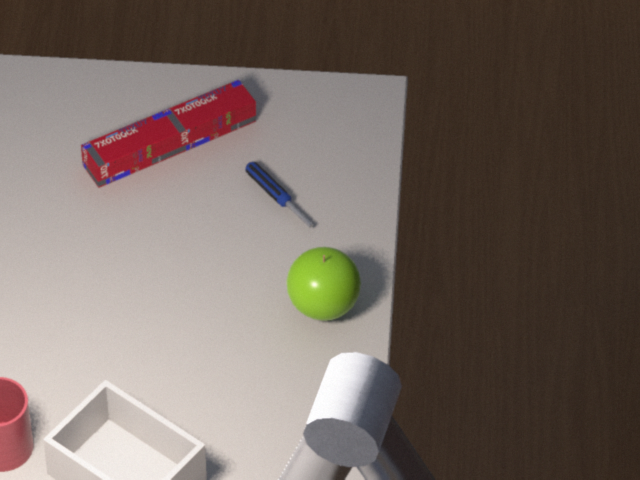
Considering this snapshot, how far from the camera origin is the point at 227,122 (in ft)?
10.688

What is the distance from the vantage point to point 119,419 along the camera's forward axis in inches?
117.42

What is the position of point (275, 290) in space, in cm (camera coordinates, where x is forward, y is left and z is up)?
(312.0, 5.0, -5.7)

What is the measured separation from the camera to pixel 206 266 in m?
3.142

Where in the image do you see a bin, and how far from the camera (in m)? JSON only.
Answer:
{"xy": [121, 442], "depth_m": 2.979}

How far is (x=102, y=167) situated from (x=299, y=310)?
0.306 metres

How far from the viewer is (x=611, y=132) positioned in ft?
14.851

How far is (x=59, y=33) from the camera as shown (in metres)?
4.664

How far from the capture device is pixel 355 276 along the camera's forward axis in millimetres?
3059

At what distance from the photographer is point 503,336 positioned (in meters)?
4.252

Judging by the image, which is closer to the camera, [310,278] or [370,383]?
[370,383]

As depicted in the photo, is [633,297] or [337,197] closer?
[337,197]

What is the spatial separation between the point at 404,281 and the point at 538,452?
0.379 metres

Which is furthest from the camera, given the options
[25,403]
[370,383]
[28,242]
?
[28,242]

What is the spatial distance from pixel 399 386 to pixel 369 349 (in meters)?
0.523

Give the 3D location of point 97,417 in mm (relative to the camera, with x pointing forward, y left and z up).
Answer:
(2974, 239, -191)

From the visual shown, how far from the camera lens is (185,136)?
3234 millimetres

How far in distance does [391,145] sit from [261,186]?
6.66 inches
